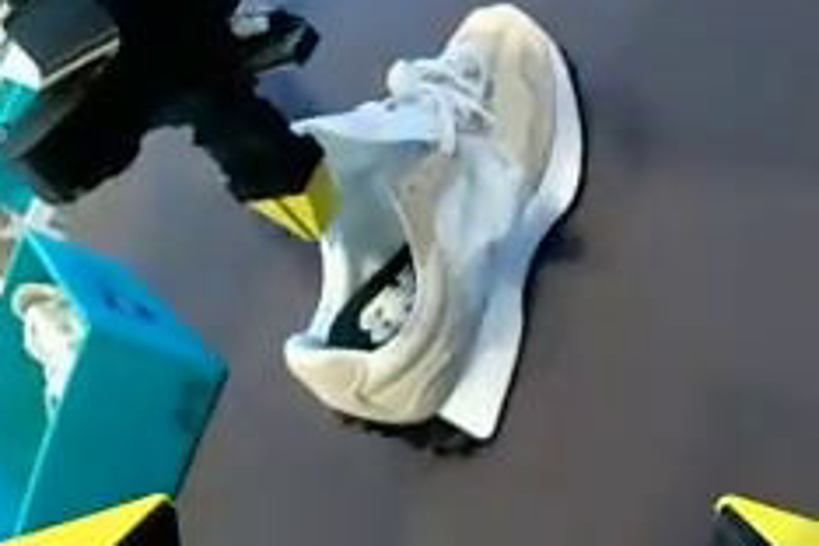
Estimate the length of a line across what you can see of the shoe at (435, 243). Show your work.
Physical size: about 22.0 cm
Endpoints: (427, 419), (445, 48)
Size in the image = sqrt((445 - 427)^2 + (419 - 48)^2) = 371 px
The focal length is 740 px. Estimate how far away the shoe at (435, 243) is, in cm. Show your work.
Depth = focal length * physical size / size in the image = 740 * 22.0 / 371 = 43.9 cm
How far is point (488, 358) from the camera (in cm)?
41.8
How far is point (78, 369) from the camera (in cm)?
53.6
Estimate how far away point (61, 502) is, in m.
0.540
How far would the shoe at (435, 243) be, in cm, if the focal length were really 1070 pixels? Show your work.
Depth = focal length * physical size / size in the image = 1070 * 22.0 / 371 = 63.5 cm
